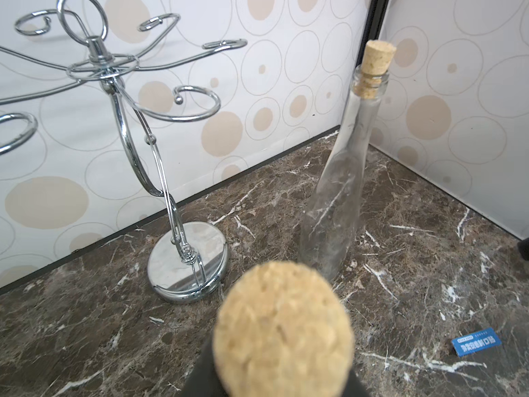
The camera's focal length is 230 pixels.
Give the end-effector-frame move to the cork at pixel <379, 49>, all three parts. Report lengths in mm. 80 mm to the right, 98 mm up, 132 mm forward.
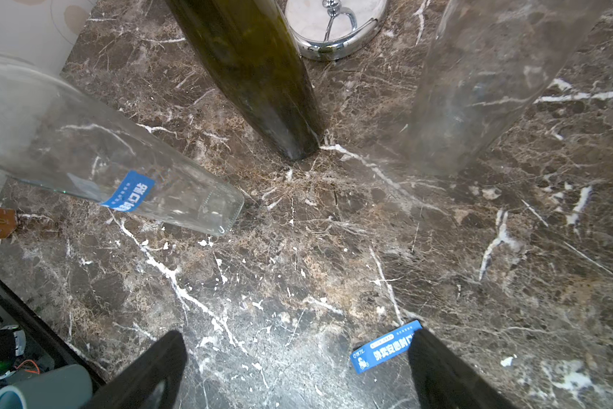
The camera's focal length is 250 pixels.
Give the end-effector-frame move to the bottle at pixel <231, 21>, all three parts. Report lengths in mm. 41 mm to the left, 114 mm up, 116 mm forward.
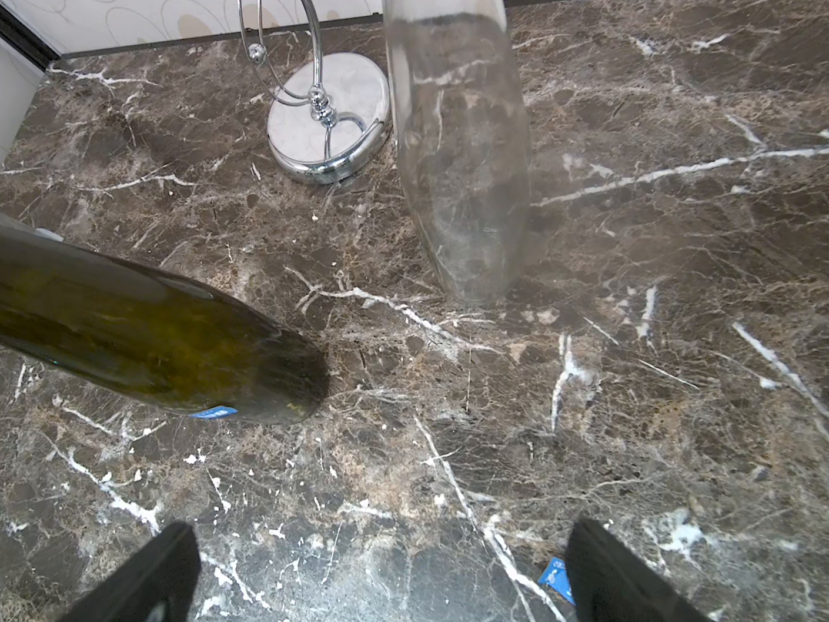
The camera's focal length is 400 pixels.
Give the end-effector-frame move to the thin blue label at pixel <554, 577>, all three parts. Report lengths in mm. 117 mm to the right, 182 mm down, 106 mm forward.
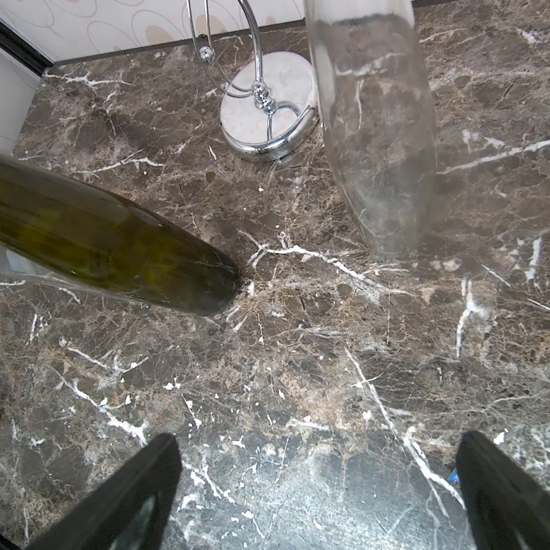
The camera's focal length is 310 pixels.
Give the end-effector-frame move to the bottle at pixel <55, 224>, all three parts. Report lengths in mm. 164 mm to the left, 28 mm up, 119 mm forward.
